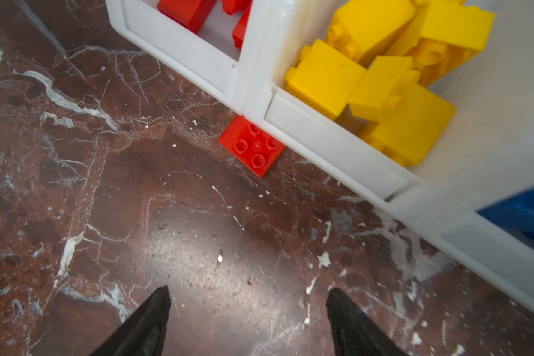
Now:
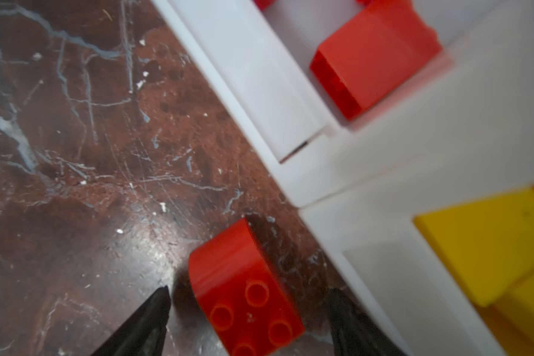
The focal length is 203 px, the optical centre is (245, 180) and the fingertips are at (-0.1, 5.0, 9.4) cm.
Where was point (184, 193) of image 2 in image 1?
[204, 111]
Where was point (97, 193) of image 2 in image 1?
[156, 129]
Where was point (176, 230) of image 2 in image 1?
[206, 133]
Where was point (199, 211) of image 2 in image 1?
[215, 117]
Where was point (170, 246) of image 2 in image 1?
[205, 142]
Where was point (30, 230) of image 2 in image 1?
[124, 165]
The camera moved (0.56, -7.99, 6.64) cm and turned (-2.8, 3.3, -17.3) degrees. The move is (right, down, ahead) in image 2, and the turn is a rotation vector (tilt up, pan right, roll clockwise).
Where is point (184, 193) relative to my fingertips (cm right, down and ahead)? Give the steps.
Match in image 1: (204, 111)
Lens distortion: small
With the camera's turn undone = (204, 111) rotated by (2.8, -3.3, 17.3) degrees = (216, 88)
Shift in y = 88 − 193 = -105 px
Pixels from centre = 88 − 180 = -92 px
Depth = (focal length × move down − pixels from centre × move ahead) / shift = (203 × (-7.99) − (-92) × 6.64) / (-105) = (-1621.97 − (-610.88)) / (-105) = -1011.09 / (-105) = 9.6 cm
Right of the camera = (x − centre x) × depth / focal length = (184 − 245) × 9.6 / 203 = -2.9 cm
Down from the camera = (y − centre y) × depth / focal length = (193 − 180) × 9.6 / 203 = 0.6 cm
Offset = (right, down, depth) − fingertips = (-2.9, 0.6, 9.6) − (-0.1, 5.0, 9.4) = (-2.8, -4.4, 0.2) cm
Is that point where the fingertips would close? no
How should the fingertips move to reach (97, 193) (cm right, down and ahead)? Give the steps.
Match in image 1: (156, 129)
Lens distortion: small
With the camera's turn undone = (156, 129) rotated by (2.8, -3.3, 17.3) degrees = (162, 90)
Shift in y = 90 − 193 = -103 px
Pixels from centre = 90 − 180 = -90 px
Depth = (focal length × move down − pixels from centre × move ahead) / shift = (203 × (-7.99) − (-90) × 6.64) / (-103) = (-1621.97 − (-597.6)) / (-103) = -1024.37 / (-103) = 9.9 cm
Right of the camera = (x − centre x) × depth / focal length = (97 − 245) × 9.9 / 203 = -7.2 cm
Down from the camera = (y − centre y) × depth / focal length = (193 − 180) × 9.9 / 203 = 0.6 cm
Offset = (right, down, depth) − fingertips = (-7.2, 0.6, 9.9) − (-0.1, 5.0, 9.4) = (-7.1, -4.4, 0.5) cm
Is that point where the fingertips would close? no
